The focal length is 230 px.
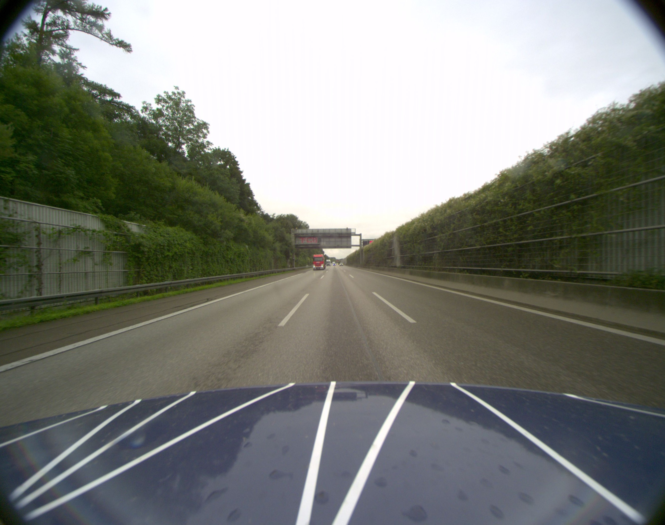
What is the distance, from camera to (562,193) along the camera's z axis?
7.05 metres

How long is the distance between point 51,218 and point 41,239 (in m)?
1.07

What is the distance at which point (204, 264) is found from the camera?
20509mm

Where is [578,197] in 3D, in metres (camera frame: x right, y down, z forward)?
(6.85, -1.89, 6.55)

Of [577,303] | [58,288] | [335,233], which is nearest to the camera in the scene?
[577,303]

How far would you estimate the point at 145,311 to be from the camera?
30.1ft

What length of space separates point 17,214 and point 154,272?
6402mm

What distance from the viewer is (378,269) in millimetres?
32893

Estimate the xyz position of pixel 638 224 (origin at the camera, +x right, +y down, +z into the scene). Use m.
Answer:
(6.99, -0.93, 5.35)

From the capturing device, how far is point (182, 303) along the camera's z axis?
11.0 m

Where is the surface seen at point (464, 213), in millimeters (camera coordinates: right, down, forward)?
(6566, -2610, 11714)

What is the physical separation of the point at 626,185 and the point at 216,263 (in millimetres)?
24500

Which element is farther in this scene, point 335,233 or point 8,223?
point 335,233

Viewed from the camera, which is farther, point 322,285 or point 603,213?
point 322,285

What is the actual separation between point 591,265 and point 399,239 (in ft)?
55.1

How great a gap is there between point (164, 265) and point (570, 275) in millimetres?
20608

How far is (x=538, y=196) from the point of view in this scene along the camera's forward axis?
26.2 ft

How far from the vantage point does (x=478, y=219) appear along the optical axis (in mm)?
10248

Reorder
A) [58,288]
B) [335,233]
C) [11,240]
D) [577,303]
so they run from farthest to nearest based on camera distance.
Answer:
[335,233] → [58,288] → [11,240] → [577,303]

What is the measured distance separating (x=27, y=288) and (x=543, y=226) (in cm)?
1893

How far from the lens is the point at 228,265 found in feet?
82.3

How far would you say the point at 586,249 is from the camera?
647cm

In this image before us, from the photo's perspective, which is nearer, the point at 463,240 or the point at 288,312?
the point at 288,312
